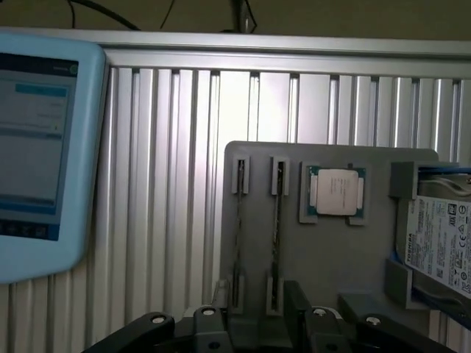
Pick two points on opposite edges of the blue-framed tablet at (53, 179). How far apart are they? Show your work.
Real size ≈ 21.2 cm
Endpoints: (53, 38), (53, 273)
Size in pixels = 273 − 38 = 235 px
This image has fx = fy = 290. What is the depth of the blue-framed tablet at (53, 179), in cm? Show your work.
Depth = focal length × real size / size in pixels = 290 × 21.2 / 235 = 26.2 cm
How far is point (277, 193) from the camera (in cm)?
26.4
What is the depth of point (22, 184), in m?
0.262
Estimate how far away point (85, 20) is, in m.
1.228
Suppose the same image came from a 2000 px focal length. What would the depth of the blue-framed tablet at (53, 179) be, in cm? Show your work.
Depth = focal length × real size / size in pixels = 2000 × 21.2 / 235 = 180.4 cm
